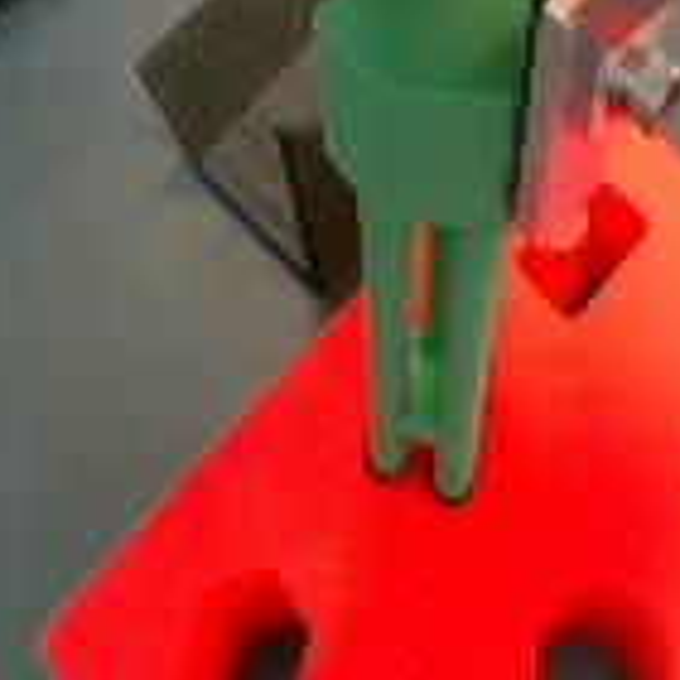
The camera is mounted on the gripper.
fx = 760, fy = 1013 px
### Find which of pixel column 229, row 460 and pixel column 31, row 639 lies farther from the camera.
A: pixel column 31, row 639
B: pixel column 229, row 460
A

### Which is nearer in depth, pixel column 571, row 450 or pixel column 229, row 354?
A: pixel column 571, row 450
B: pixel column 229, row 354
A

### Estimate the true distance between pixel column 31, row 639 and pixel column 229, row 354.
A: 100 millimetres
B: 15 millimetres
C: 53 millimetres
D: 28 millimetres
A

